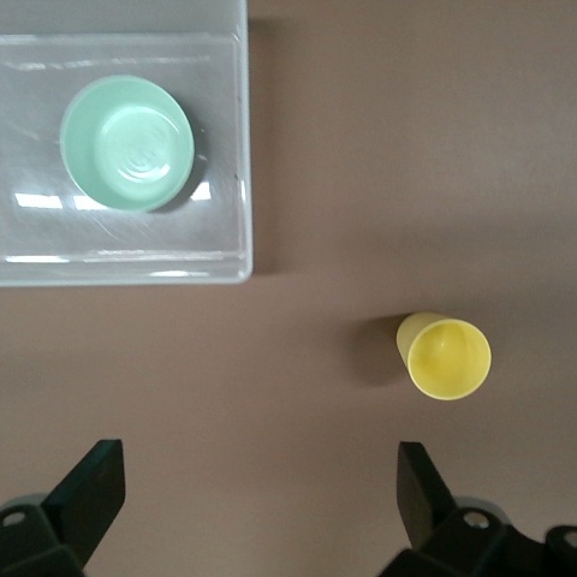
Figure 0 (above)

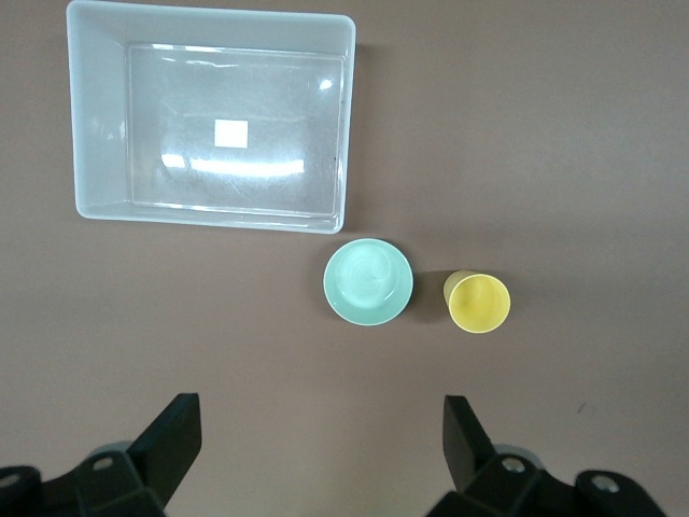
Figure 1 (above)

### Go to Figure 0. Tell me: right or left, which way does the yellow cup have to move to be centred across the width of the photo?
left

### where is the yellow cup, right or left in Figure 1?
right

